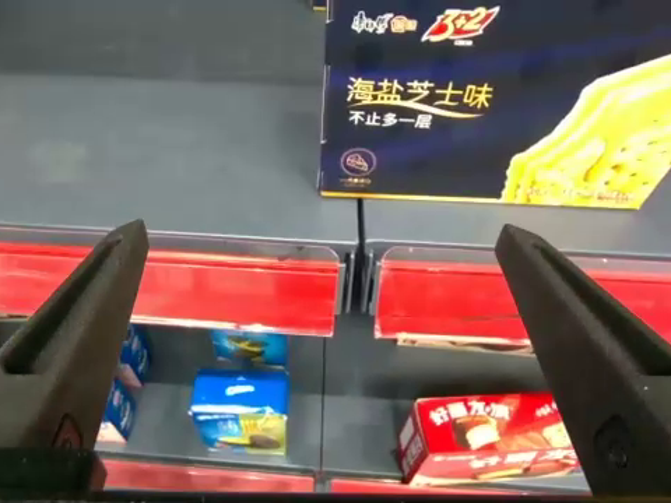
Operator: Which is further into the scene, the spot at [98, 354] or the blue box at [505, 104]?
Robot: the blue box at [505, 104]
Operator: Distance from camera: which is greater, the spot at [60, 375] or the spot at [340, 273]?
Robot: the spot at [340, 273]
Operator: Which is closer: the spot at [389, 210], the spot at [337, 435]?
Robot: the spot at [389, 210]
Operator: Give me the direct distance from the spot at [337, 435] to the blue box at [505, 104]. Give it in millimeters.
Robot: 460 mm
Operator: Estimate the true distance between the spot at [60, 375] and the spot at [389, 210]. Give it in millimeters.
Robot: 182 mm
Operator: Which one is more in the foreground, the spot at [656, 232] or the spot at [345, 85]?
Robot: the spot at [345, 85]
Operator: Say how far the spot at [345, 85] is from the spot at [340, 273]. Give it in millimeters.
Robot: 84 mm
